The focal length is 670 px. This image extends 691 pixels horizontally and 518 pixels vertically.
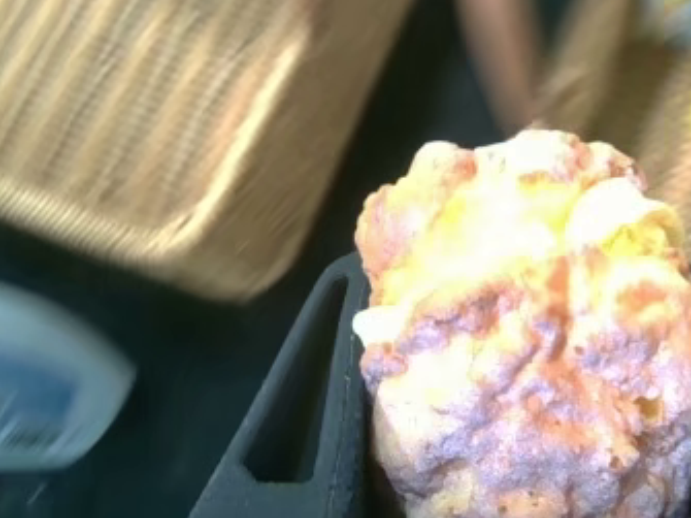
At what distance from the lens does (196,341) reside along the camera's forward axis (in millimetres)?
294

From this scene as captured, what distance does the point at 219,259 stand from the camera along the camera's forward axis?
253mm

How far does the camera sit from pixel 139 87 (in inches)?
12.93

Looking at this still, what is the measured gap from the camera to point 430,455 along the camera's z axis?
0.248ft

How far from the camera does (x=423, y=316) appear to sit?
80mm

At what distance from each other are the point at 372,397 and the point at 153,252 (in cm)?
16.0

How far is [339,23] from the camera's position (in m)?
0.247

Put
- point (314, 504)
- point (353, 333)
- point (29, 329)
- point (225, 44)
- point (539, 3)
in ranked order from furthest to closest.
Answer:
1. point (225, 44)
2. point (539, 3)
3. point (29, 329)
4. point (353, 333)
5. point (314, 504)

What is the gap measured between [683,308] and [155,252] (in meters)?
0.184

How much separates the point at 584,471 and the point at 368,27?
0.230 metres

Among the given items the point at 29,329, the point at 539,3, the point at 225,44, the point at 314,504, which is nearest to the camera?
the point at 314,504

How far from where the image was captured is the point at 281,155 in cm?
24.9

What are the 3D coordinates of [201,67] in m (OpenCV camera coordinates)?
(-0.062, -0.085, 0.321)

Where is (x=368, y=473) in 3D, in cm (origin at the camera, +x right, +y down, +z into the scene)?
(0.3, 2.7, 8.4)

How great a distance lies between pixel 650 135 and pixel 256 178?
0.492 feet

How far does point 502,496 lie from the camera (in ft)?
0.239

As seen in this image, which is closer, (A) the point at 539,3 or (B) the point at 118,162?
(A) the point at 539,3

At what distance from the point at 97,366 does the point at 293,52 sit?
0.471 ft

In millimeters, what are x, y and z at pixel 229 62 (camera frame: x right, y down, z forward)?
(-49, -86, 317)

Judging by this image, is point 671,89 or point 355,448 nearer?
point 355,448

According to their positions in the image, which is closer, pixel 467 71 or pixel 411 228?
pixel 411 228

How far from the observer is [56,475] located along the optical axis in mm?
297

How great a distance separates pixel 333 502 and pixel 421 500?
0.013 meters
